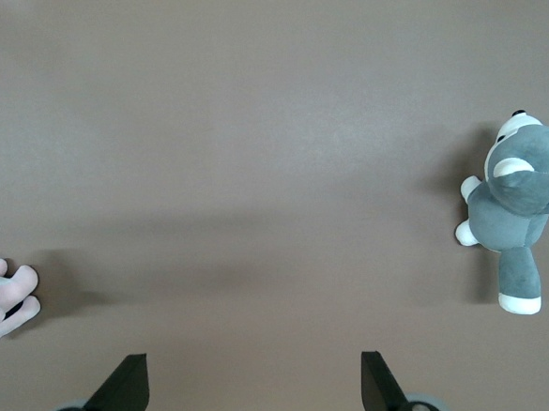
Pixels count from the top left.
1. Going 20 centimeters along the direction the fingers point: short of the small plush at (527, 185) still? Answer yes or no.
Yes
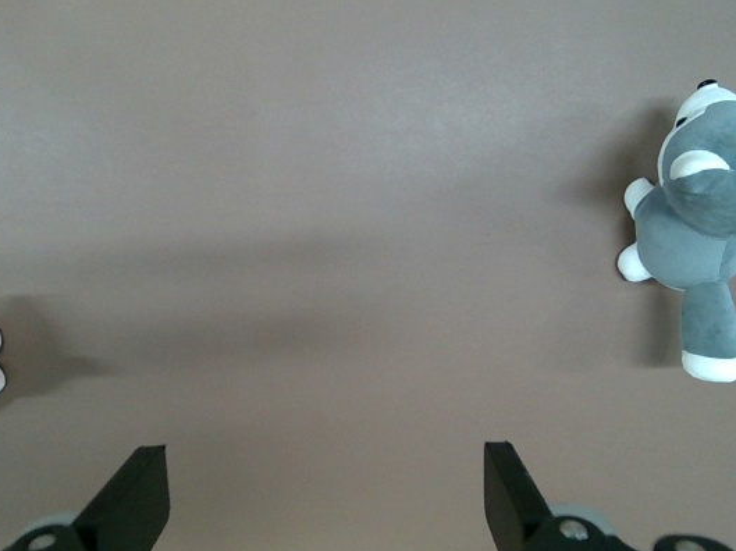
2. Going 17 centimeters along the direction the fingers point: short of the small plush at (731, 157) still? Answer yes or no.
Yes
